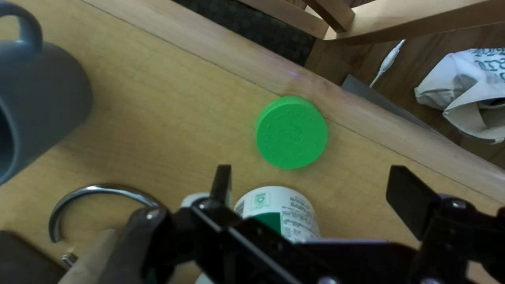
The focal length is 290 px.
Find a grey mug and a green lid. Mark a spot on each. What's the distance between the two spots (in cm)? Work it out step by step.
Grey mug: at (44, 82), depth: about 18.4 cm
Green lid: at (292, 130), depth: about 23.1 cm
Difference in the image plane: about 16.6 cm
Depth difference = 23.1 - 18.4 = 4.7 cm
Distance = sqrt(difference in the image plane^2 + depth difference^2) = sqrt(16.6^2 + 4.7^2) = 17.3 cm
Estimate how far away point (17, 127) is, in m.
0.156
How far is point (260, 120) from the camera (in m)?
0.231
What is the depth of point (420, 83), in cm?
101.4
